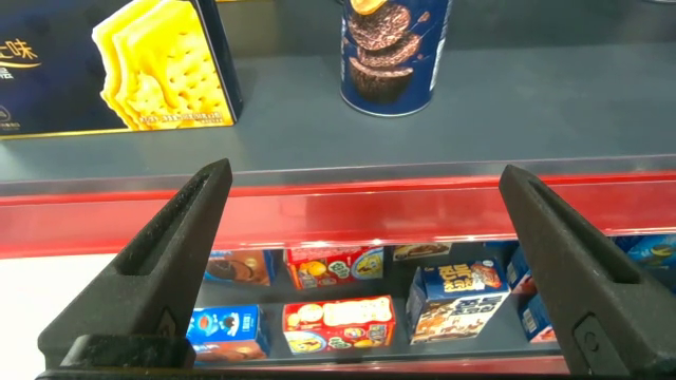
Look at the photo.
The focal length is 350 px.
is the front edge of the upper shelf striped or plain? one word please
plain
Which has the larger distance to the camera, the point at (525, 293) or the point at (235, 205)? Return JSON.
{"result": "point at (525, 293)"}
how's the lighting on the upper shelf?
bright and fairly even
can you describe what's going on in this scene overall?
a gripper with two dark fingers is facing a set of store-style shelves with red edges. the upper shelf has a dark box with crackers pictured on it and a blue cylindrical container, while the lower shelf holds several small red and blue snack boxes.
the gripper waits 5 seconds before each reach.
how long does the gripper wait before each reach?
5 seconds
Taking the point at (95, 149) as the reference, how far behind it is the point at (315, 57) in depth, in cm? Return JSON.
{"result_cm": 5.9}
